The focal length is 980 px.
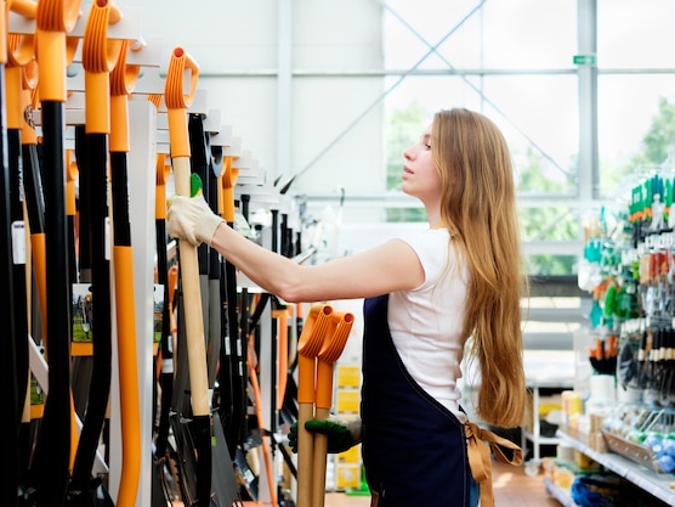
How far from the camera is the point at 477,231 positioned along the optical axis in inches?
86.2

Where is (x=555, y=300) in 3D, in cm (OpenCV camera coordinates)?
(230, 50, 1037)

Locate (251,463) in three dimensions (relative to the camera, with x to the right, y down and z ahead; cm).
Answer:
(-42, 102, 477)

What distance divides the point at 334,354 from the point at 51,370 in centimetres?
107

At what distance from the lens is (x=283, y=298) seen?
2.01 metres

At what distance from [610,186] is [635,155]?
44cm

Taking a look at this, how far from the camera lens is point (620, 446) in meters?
5.29

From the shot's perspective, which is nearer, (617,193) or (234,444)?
(234,444)

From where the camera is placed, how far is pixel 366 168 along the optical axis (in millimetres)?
10839

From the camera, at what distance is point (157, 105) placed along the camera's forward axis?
2.15m

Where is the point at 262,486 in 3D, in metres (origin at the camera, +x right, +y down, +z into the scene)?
(-0.30, 0.94, 3.96)

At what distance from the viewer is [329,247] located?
21.9 ft

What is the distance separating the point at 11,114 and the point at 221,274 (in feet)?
3.86

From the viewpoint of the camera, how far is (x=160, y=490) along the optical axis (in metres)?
2.15

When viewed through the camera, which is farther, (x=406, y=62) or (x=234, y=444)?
(x=406, y=62)

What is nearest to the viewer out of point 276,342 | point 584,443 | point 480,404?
point 480,404

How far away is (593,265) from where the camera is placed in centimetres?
700

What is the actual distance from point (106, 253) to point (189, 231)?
0.30m

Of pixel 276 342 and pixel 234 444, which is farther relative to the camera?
pixel 276 342

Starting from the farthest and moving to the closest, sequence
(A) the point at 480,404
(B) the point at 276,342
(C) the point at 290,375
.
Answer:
(C) the point at 290,375, (B) the point at 276,342, (A) the point at 480,404

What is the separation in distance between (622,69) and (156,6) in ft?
17.1

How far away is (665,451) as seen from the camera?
14.9ft

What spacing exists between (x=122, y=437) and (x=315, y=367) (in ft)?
2.89
